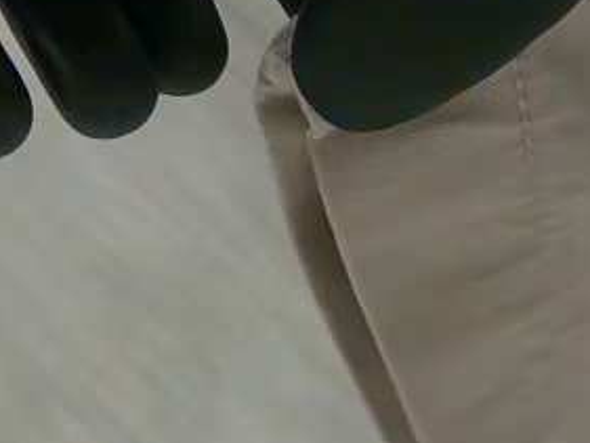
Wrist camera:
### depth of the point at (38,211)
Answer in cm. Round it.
About 58 centimeters from the camera.

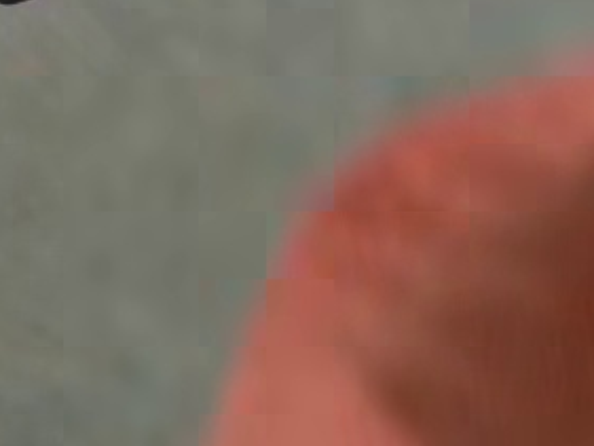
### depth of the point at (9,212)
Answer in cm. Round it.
About 49 centimeters from the camera.

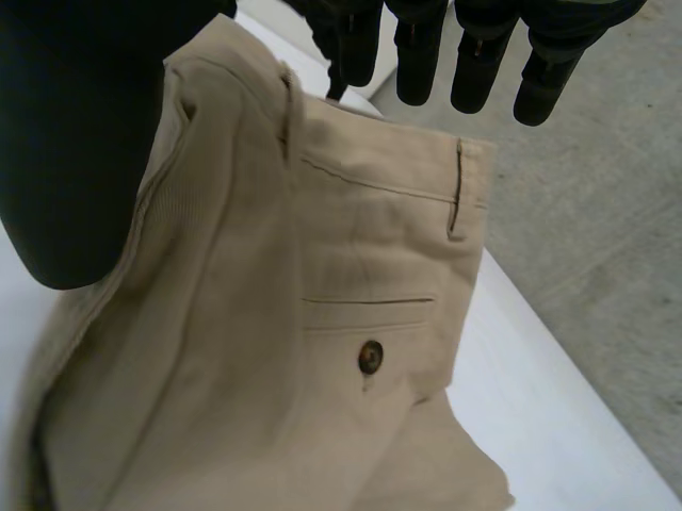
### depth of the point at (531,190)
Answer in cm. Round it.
About 71 centimeters from the camera.

